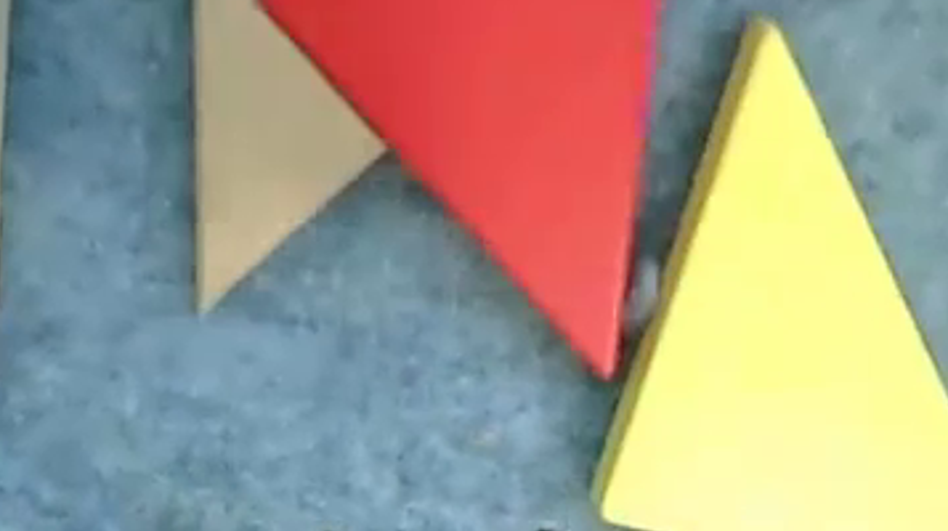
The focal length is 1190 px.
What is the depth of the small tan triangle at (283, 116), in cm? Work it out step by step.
Physical span ~ 2.0 cm
Edge pixels: (195, 118), (357, 115)
Apparent span = sqrt((357 - 195)**2 + (118 - 115)**2) = 162 px
Depth = focal length * physical span / apparent span = 1190 * 2.0 / 162 = 14.7 cm
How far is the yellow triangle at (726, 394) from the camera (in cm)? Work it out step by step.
Physical span ~ 4.6 cm
Edge pixels: (600, 453), (908, 311)
Apparent span = sqrt((908 - 600)**2 + (453 - 311)**2) = 339 px
Depth = focal length * physical span / apparent span = 1190 * 4.6 / 339 = 16.1 cm
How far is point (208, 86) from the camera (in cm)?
15.0
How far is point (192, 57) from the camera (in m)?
0.157
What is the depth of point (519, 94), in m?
0.150
